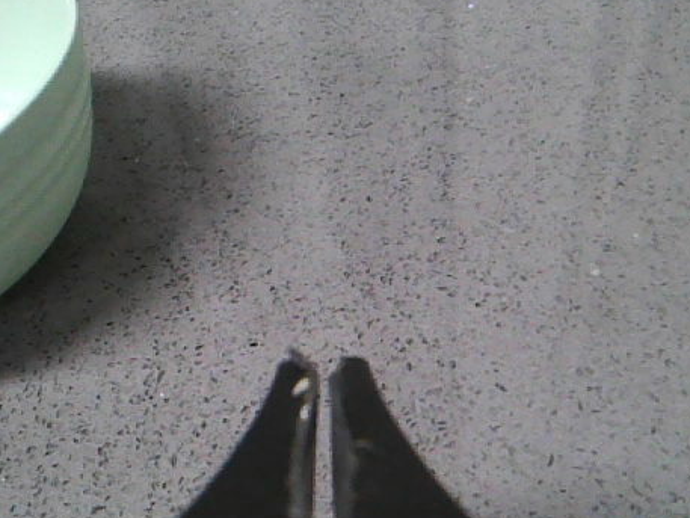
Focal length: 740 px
> Please report the distance between the lens and the spot at pixel [234, 343].
a: 17.6 centimetres
b: 44.0 centimetres
c: 27.9 centimetres
c
> As seen in the photo, which lies farther from the camera: the spot at pixel [228, 479] or the spot at pixel [390, 218]?
a: the spot at pixel [390, 218]
b: the spot at pixel [228, 479]
a
> Estimate the camera's range to the spot at pixel [396, 52].
a: 21.1 centimetres
b: 73.7 centimetres
c: 11.3 centimetres
d: 39.5 centimetres
d
> Straight-line distance, the spot at pixel [396, 52] to the spot at pixel [390, 218]?
a: 6.1 centimetres
b: 12.5 centimetres
b
> Which one is closer to the lens, the spot at pixel [598, 181] or the spot at pixel [255, 408], in this image?
a: the spot at pixel [598, 181]
b: the spot at pixel [255, 408]
b
